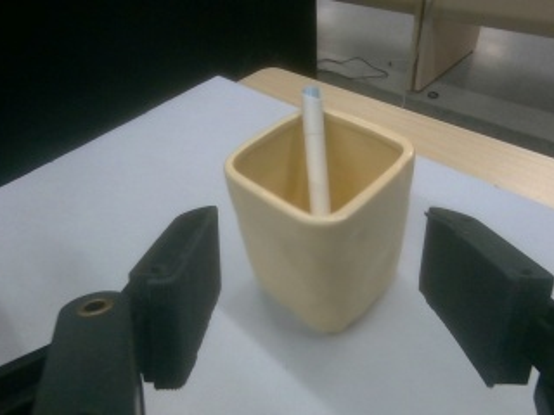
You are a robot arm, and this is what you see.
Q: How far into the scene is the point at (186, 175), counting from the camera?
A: By my estimate, the point at (186, 175) is 0.388 m from the camera.
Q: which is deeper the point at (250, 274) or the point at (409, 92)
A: Between the point at (250, 274) and the point at (409, 92), the more distant from the lens is the point at (409, 92).
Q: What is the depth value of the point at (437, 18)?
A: The z-distance from the camera to the point at (437, 18) is 1.550 m.
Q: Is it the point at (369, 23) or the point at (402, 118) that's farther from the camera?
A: Comparing the point at (402, 118) and the point at (369, 23), the more distant object is the point at (369, 23).
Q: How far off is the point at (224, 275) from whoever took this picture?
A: The image puts the point at (224, 275) at a depth of 0.291 m.
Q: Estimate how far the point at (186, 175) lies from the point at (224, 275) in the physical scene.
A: The vector from the point at (224, 275) to the point at (186, 175) has a length of 0.139 m.
